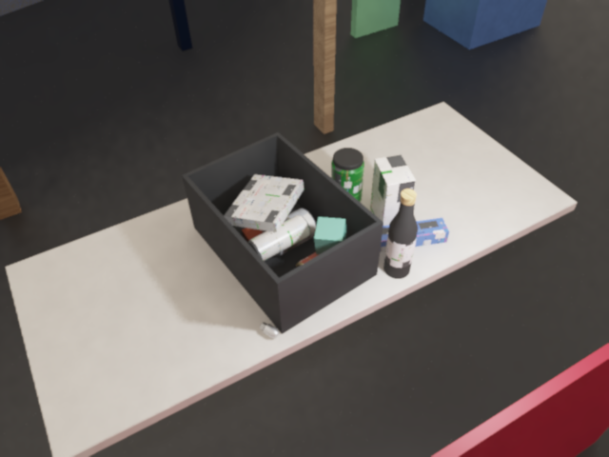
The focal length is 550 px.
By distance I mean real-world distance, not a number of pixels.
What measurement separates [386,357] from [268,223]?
3.079 ft

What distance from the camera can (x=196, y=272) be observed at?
1.254 metres

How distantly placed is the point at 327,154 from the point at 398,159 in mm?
309

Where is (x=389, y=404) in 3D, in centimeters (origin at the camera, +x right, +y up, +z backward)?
(27.6, -56.9, -178.8)

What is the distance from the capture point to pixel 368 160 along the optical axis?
1.516m

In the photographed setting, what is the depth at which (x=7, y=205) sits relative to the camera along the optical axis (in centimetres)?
237.1

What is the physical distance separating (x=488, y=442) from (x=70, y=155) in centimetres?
242.8

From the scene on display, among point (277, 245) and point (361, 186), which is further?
point (361, 186)

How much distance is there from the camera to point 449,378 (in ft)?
6.057

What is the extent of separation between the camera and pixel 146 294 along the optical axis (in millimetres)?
1214

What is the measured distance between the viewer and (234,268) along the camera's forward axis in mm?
1211

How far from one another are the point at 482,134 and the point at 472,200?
0.935 feet

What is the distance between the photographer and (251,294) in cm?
119.3

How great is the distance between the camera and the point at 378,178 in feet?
4.179

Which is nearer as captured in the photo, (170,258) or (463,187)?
(170,258)

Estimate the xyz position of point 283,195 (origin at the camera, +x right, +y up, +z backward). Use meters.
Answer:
(-0.048, 0.074, -1.234)
